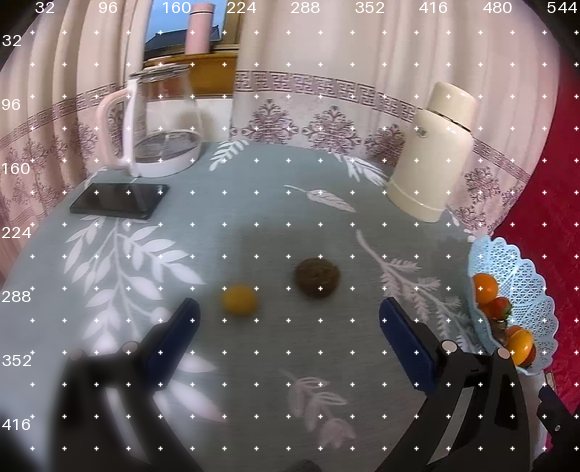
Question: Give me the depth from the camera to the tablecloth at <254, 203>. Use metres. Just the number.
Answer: 0.294

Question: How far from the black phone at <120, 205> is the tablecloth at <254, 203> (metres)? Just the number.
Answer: 0.192

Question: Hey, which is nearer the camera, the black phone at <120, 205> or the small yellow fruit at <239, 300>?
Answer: small yellow fruit

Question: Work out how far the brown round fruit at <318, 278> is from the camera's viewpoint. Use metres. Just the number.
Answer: 0.195

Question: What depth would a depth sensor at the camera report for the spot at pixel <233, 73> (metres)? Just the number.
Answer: 0.419

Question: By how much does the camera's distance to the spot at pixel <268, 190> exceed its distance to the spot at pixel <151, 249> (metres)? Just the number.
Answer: 0.113

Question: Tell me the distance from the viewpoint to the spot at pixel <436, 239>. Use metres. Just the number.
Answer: 0.303

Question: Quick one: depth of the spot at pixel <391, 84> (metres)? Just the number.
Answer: 0.425

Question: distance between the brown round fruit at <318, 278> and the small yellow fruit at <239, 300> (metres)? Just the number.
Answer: 0.072

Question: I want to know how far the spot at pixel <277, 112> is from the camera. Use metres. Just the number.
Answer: 0.473

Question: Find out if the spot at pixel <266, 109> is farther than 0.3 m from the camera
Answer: Yes.

